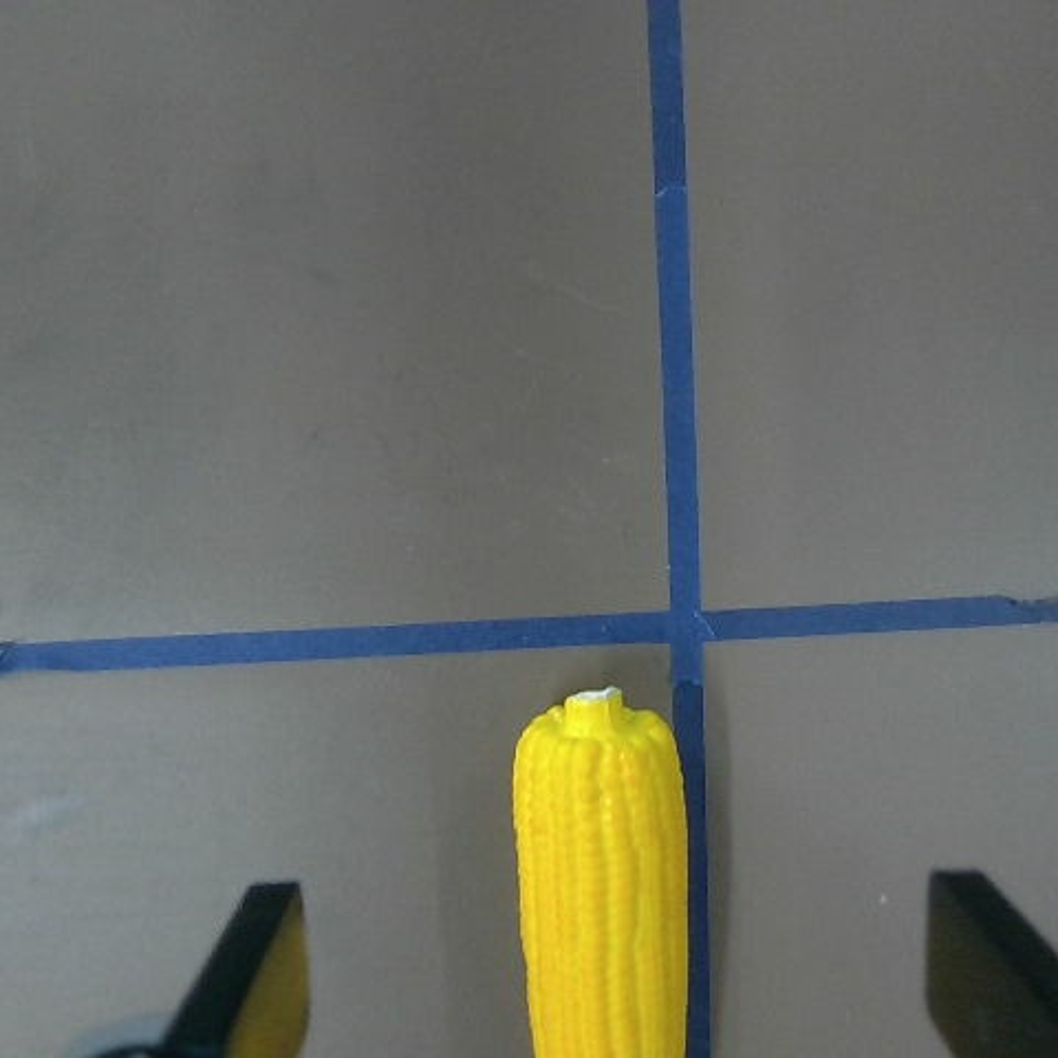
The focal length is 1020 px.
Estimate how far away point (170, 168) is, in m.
0.306
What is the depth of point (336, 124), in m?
0.306
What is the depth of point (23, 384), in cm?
31.2
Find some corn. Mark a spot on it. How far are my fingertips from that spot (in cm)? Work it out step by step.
Where the fingertips would meet: at (609, 900), depth ≈ 16.0 cm
Corn: at (600, 805), depth ≈ 28.3 cm
Ahead = object depth - fingertip depth = 28.3 - 16.0 = 12.3 cm
Right of the fingertips ≈ 0.7 cm
Down from the fingertips ≈ 1.8 cm
Straight-line distance = √(ahead² + right² + down²) = √(12.3² + 0.7² + 1.8²) = 12.5 cm
